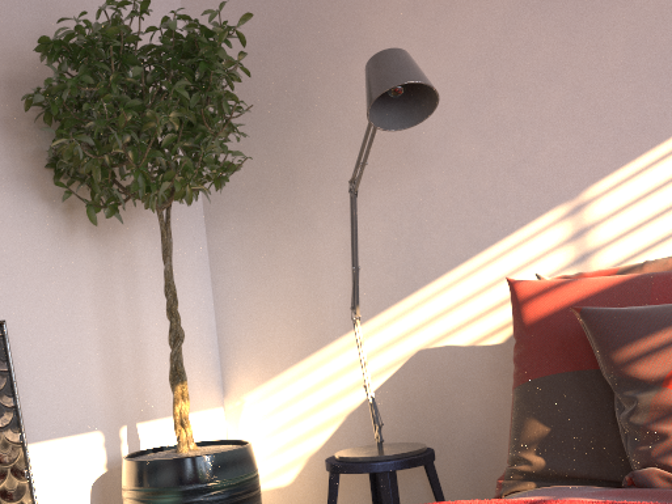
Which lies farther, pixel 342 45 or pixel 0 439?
pixel 342 45

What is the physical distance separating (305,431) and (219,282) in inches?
26.0

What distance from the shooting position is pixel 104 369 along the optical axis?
3.90m

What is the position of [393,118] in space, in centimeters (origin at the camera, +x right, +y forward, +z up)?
(15, 315, 36)

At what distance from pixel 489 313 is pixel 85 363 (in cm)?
134

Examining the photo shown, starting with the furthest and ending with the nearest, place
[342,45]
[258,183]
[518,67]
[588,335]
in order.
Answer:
[258,183], [342,45], [518,67], [588,335]

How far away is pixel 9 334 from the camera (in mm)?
3618

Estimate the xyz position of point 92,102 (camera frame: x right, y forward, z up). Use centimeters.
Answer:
(-72, 340, 44)

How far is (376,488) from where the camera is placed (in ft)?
12.2

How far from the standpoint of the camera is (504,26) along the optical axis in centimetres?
355

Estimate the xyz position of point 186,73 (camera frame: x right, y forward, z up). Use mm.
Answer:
(-455, 3511, 543)

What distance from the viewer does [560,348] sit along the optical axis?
274 cm

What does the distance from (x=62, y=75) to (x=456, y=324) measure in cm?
149

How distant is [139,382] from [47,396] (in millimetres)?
400

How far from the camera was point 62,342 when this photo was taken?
3.78 meters

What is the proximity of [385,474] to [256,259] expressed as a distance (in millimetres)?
1112

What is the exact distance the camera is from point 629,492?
7.21 feet

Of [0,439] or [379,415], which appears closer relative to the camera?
[0,439]

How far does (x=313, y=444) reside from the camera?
408 centimetres

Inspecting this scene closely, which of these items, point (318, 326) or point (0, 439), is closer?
point (0, 439)

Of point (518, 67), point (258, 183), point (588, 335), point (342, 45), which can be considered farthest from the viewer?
point (258, 183)

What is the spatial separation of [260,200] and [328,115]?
0.43 metres

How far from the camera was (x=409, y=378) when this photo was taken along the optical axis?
12.5 ft
